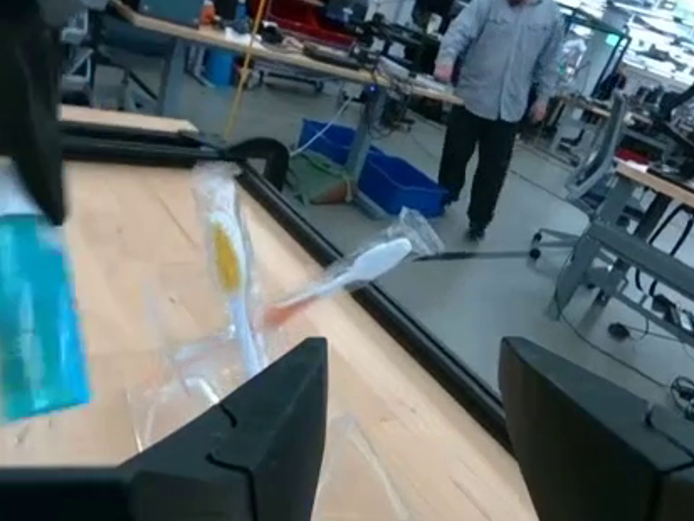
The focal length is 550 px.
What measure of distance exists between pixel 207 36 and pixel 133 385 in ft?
6.704

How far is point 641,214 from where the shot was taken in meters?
2.824

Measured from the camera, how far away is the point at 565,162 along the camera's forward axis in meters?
5.428

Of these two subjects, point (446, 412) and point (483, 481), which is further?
point (446, 412)

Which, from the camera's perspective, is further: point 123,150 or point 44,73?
point 123,150

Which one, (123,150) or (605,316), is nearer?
(123,150)

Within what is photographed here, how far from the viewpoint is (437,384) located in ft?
1.424

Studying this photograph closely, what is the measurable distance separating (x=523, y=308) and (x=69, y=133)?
2.363 m

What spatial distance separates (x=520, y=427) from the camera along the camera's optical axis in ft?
0.307

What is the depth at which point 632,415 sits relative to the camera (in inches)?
2.74

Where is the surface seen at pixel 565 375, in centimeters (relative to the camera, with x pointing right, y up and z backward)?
(3.4, -1.8, -8.4)

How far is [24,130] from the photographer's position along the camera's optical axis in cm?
18.4

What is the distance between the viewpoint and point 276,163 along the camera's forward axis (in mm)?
735

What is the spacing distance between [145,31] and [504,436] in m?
2.420

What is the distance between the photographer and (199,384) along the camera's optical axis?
0.356 meters

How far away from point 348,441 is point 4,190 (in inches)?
9.58

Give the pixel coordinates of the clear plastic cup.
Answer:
(219, 355)

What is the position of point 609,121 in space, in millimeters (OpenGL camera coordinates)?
(1576, 831, -3207)
